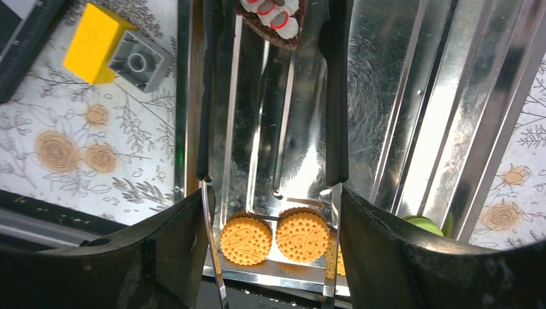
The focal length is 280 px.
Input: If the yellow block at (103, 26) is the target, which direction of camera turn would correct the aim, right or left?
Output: left
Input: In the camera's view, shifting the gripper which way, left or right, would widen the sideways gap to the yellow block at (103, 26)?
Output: right
